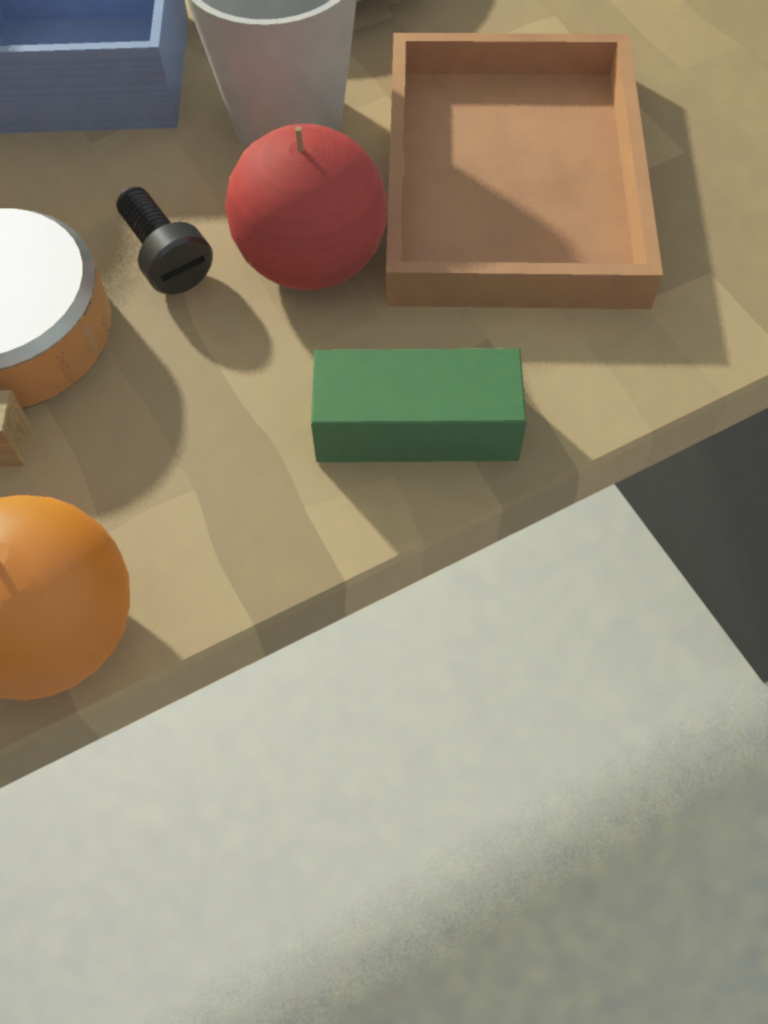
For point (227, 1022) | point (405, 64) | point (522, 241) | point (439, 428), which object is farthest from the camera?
point (227, 1022)

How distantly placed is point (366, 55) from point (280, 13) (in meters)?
0.056

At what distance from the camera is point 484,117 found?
0.485 metres

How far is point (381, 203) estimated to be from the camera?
40.8 cm

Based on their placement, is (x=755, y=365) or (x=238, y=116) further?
(x=238, y=116)

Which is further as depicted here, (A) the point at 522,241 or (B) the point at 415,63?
(B) the point at 415,63

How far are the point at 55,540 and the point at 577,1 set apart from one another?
1.340 ft

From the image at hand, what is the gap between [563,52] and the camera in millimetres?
488

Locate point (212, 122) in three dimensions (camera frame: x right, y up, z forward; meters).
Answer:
(-0.084, 0.190, 0.490)

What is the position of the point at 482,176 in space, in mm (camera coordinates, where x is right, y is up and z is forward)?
(46, 156, 466)

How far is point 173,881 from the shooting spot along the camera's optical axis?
1045 mm

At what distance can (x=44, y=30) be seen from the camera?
0.520 meters

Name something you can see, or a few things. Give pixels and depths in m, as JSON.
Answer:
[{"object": "bolt", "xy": [165, 244], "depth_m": 0.412}, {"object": "block", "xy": [418, 405], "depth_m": 0.374}]

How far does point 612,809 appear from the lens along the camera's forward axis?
1.075m

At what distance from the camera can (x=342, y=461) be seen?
0.394m

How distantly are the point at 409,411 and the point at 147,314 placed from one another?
0.135 m

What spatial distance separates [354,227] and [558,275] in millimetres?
87

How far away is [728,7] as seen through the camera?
0.527m
